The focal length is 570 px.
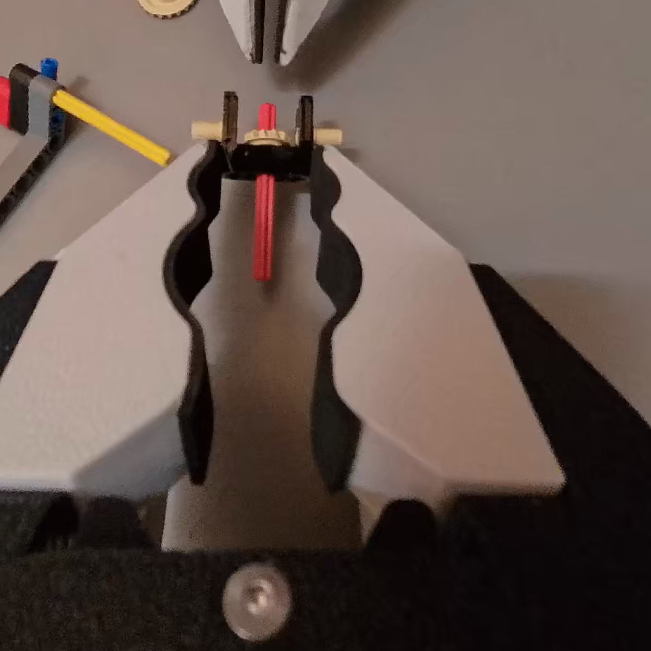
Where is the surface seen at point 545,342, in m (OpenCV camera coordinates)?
(0.031, 0.001, 0.087)

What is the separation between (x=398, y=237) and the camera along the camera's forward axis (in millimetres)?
103

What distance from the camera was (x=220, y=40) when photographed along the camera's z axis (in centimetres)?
17.0

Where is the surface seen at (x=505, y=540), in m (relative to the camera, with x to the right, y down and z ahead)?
(0.018, 0.021, 0.066)

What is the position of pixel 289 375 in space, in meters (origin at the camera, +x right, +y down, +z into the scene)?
(-0.010, 0.011, 0.155)

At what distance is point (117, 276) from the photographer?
0.09 metres

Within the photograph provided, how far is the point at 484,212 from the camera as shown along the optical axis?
16.3cm

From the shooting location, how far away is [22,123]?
0.510 feet

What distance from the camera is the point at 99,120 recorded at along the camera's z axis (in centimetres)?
14.5

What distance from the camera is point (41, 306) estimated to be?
83 mm

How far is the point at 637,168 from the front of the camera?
16.7cm

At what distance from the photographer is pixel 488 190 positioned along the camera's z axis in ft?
0.54
